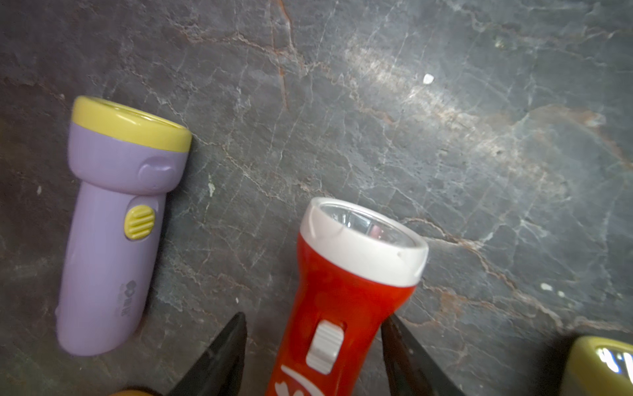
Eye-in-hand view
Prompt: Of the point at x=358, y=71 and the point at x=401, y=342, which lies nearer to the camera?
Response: Looking at the point at x=358, y=71 and the point at x=401, y=342, what sits nearer the lens is the point at x=401, y=342.

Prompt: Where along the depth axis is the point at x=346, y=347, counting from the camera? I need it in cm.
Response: The point at x=346, y=347 lies at roughly 7.9cm from the camera.

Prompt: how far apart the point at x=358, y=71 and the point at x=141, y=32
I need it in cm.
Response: Measured point to point, the point at x=358, y=71 and the point at x=141, y=32 are 13.6cm apart.

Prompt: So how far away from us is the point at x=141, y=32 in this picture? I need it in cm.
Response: The camera sees the point at x=141, y=32 at a depth of 13.7cm.

